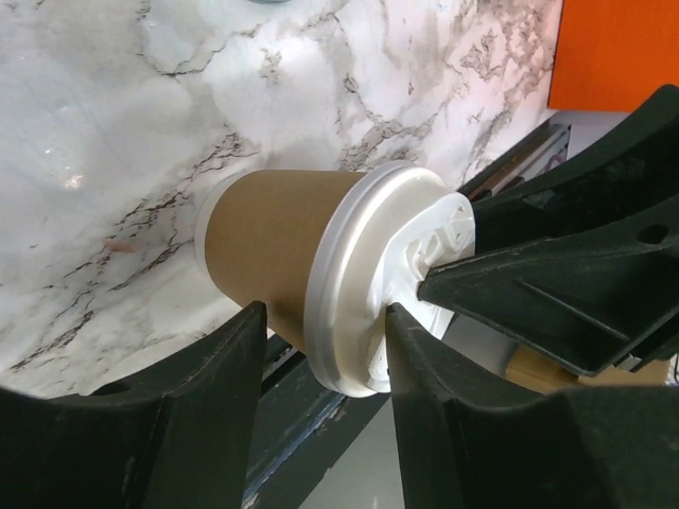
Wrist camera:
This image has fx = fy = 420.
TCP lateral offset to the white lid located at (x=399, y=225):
Right: 1in
